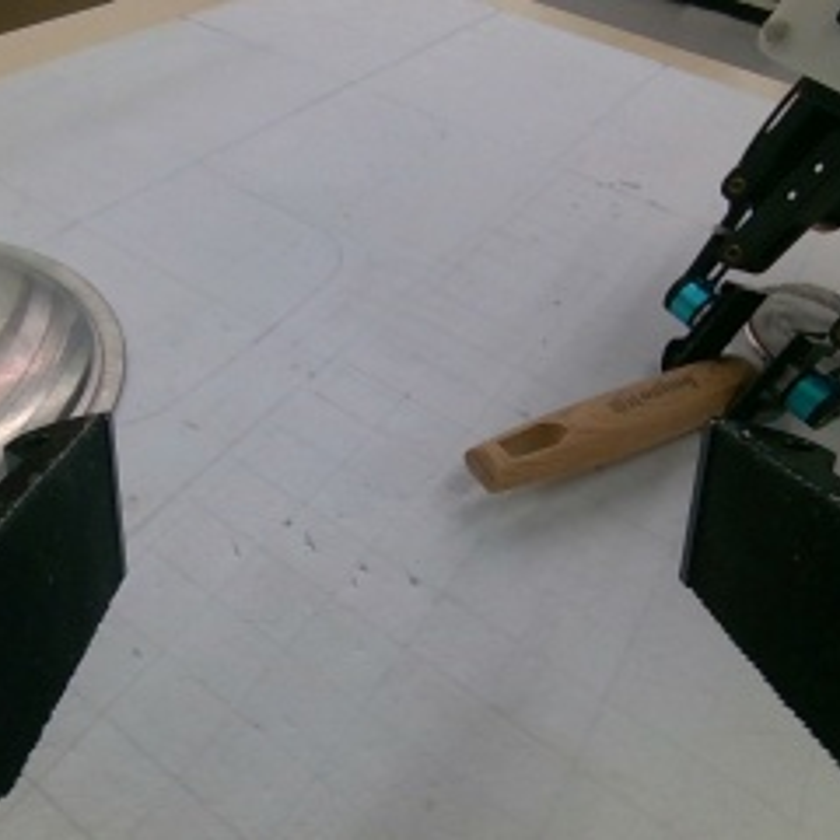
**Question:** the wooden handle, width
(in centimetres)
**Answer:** 2.0

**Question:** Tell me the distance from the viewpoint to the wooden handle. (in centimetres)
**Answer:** 24.1

